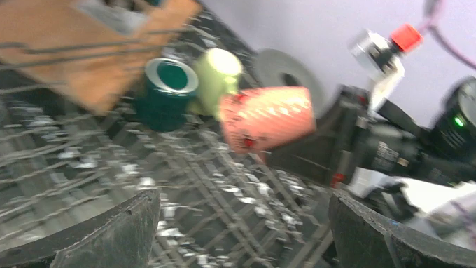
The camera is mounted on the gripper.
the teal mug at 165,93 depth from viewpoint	431 millimetres.
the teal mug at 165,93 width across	73 millimetres.
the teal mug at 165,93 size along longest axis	114 millimetres.
